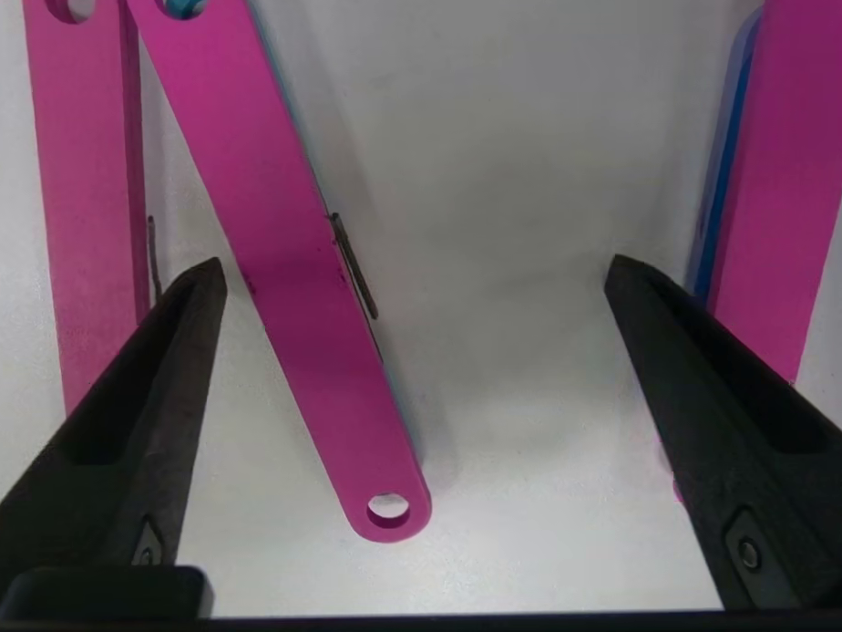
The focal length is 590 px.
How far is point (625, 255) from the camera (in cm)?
12.5
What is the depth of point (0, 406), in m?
0.139
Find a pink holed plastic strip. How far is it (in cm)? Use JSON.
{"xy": [210, 56], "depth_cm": 10.6}
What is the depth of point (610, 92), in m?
0.115
